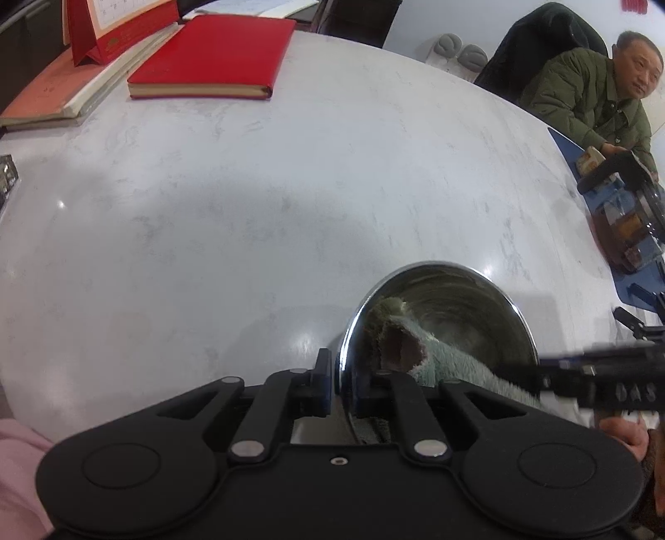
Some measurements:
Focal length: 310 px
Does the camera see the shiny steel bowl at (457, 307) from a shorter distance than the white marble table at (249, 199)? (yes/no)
Yes.
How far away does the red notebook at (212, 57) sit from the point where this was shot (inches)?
10.4 inches.
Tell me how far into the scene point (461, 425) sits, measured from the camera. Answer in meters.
0.072 meters.
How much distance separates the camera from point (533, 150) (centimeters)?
39.3 centimeters.
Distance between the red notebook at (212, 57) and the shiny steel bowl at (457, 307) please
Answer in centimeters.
36.7 centimeters.
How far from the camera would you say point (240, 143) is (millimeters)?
247 millimeters.
